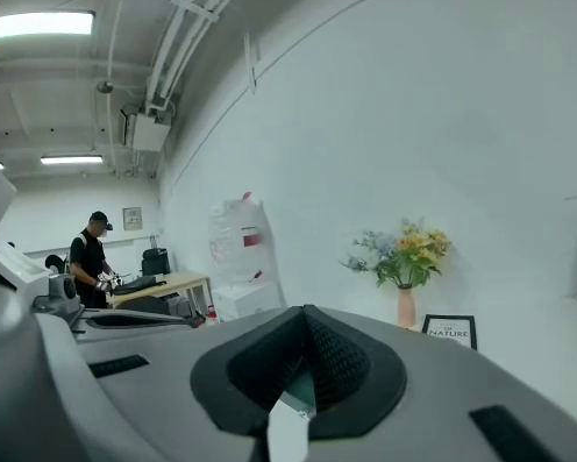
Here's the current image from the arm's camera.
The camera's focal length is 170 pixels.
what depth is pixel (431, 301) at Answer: 0.470 m
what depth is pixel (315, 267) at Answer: 0.804 m
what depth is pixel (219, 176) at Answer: 1.392 m
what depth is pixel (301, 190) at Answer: 0.803 m
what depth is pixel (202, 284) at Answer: 1.811 m
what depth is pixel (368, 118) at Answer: 0.537 m
